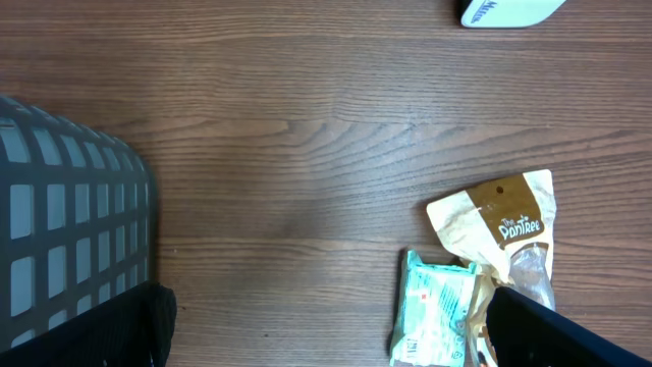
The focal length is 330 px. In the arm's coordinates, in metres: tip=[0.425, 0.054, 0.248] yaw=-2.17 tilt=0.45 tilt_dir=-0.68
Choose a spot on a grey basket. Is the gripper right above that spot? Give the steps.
Grey basket: pixel (61, 224)
Going straight down, the gripper lands at: (316, 215)
Error right in the image ≈ -0.143 m
Error up in the image ≈ 0.009 m (measured in the arm's xy plane; from this camera angle, the point appears below the landing spot)
Image right, in the arm's axes = (cos(yaw), sin(yaw)) = (cos(-2.17), sin(-2.17)) = (-0.564, -0.826)
Image up, in the arm's axes = (-sin(yaw), cos(yaw)) = (0.826, -0.564)
Move = error right · image right + error up · image up = -0.143 · (-0.564, -0.826) + 0.009 · (0.826, -0.564) = (0.088, 0.113) m
Target = tip + move = (0.425, 0.054) + (0.088, 0.113) = (0.513, 0.167) m
Distance to move = √(0.088² + 0.113²) = 0.143 m
Lined up (within 0.02 m)? 0.143 ≥ 0.02, so no
